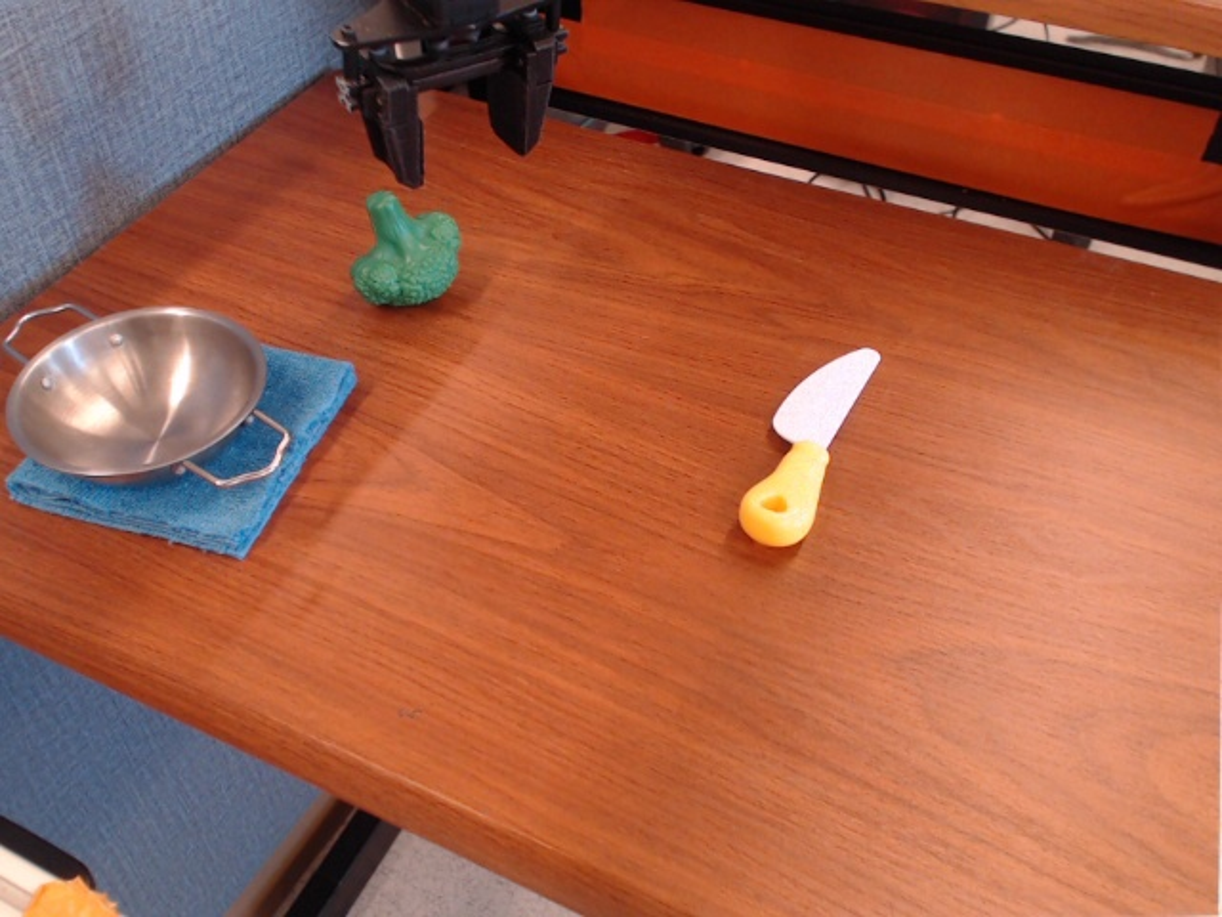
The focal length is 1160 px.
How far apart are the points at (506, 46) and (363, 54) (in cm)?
6.1
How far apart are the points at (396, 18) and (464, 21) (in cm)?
2.6
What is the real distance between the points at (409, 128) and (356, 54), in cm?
3.5
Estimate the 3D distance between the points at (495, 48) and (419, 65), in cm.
3.4
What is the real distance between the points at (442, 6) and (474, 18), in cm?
1.6
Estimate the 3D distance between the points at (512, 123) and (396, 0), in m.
0.073
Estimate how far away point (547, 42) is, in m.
0.474
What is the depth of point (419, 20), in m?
0.446
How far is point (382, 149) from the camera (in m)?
0.487
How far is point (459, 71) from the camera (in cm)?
46.8
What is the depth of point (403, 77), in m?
0.445
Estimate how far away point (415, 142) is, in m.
0.466
